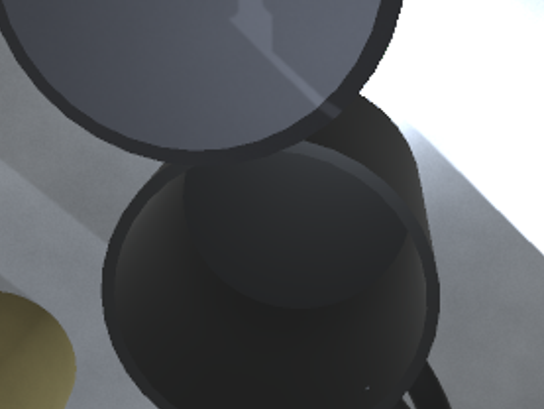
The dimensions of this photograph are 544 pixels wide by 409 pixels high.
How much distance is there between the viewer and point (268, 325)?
26.7 centimetres

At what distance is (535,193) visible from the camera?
10.37 inches

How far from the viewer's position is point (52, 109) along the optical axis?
27.3 cm

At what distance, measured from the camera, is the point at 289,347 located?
0.255m

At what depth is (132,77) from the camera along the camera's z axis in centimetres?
15.3

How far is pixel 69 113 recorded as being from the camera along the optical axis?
15.9 centimetres
